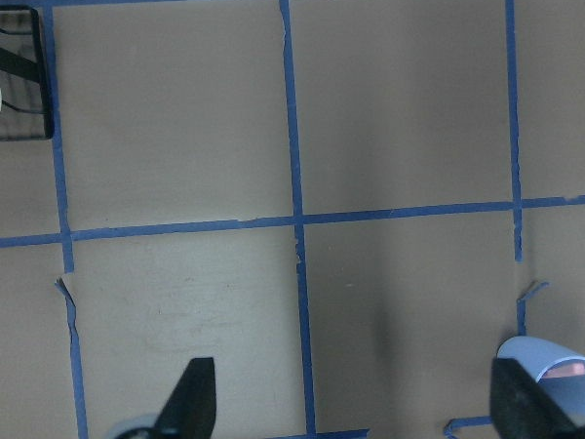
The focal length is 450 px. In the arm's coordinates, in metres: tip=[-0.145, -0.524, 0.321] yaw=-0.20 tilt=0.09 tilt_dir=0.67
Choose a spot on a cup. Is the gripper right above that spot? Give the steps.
Cup: at (575, 380)
Going straight down, the gripper lands at: (308, 249)
Gap right in the picture ~ 0.261 m
Gap up in the picture ~ -0.126 m
Picture right, in the arm's axes = (cos(yaw), sin(yaw)) = (cos(-0.20), sin(-0.20)) = (0.980, -0.199)
Picture up, in the arm's axes = (-sin(yaw), cos(yaw)) = (0.199, 0.980)
Move = gap right * picture right + gap up * picture up = 0.261 * (0.980, -0.199) + (-0.126) * (0.199, 0.980) = (0.231, -0.175) m
Goal = tip + move = (-0.145, -0.524) + (0.231, -0.175) = (0.086, -0.699) m
Distance to move = sqrt(0.231**2 + (-0.175)**2) = 0.290 m
Lined up (within 0.02 m)? 0.290 >= 0.02, so no
